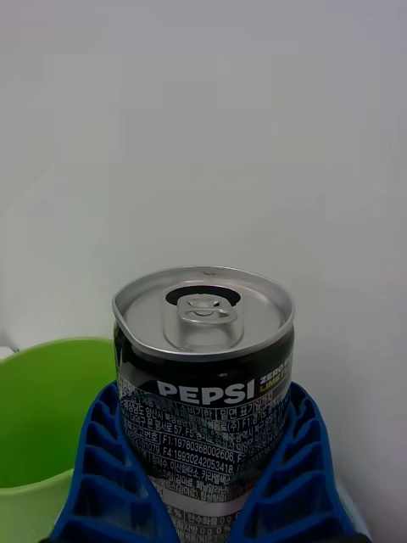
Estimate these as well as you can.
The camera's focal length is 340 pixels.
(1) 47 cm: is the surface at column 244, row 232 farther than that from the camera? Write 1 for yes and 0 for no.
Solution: 0
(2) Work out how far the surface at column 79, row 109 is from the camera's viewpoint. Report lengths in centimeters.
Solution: 28.4 cm from the camera.
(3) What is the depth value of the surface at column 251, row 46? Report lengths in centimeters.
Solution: It's about 17.2 cm away.
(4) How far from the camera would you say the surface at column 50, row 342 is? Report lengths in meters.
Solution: Around 0.350 m.
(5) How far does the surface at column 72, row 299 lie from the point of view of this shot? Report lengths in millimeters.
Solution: Around 422 mm.
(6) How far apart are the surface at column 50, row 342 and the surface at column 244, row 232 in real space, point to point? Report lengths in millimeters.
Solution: About 251 mm apart.
